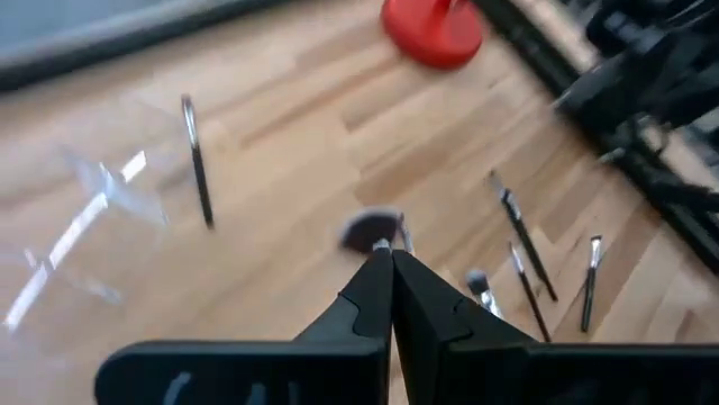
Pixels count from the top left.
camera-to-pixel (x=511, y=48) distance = 56 centimeters
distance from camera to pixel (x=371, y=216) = 38 centimeters
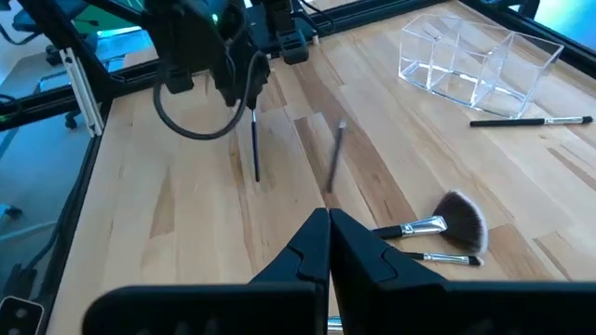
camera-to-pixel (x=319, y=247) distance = 7 centimeters
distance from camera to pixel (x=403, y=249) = 30 centimeters
